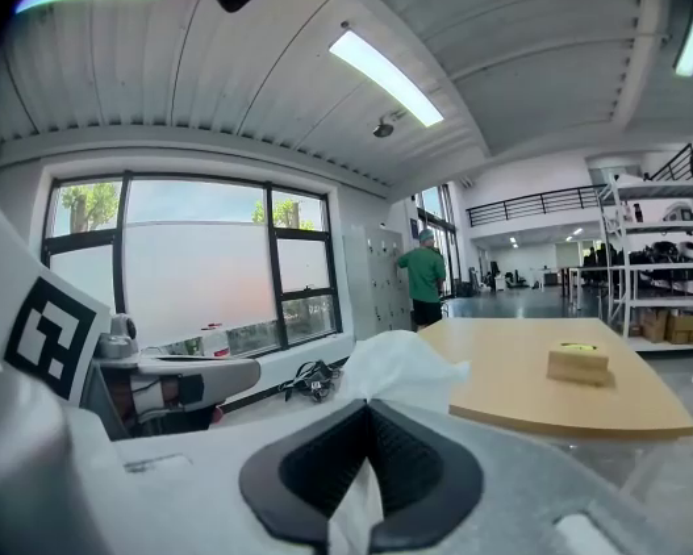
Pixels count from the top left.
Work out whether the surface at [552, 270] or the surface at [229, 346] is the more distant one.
the surface at [552, 270]
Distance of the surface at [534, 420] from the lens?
0.23 meters
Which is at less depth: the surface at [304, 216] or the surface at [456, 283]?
the surface at [304, 216]
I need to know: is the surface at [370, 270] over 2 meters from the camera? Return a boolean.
true
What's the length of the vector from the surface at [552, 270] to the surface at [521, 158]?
3.54 meters
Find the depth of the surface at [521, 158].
1.92 meters
